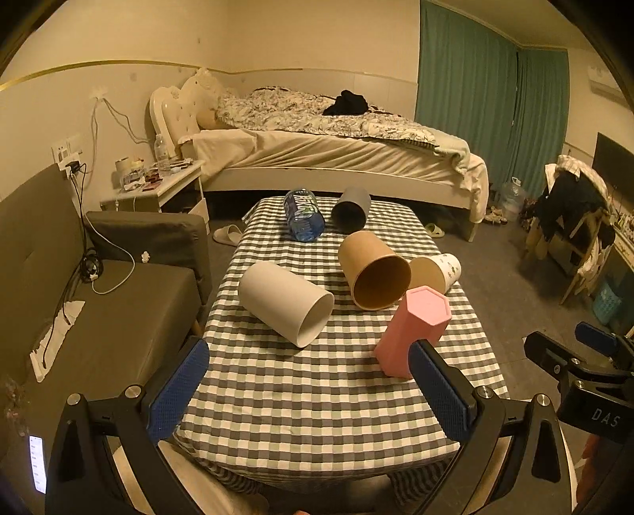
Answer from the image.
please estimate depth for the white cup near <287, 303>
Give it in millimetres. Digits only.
247
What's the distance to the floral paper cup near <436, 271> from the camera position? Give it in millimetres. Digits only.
300
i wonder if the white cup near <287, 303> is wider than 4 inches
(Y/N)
N
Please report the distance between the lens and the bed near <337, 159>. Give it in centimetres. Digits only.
121.7
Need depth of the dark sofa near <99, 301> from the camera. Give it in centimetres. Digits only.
54.2
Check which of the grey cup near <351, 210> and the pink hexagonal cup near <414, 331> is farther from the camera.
grey cup
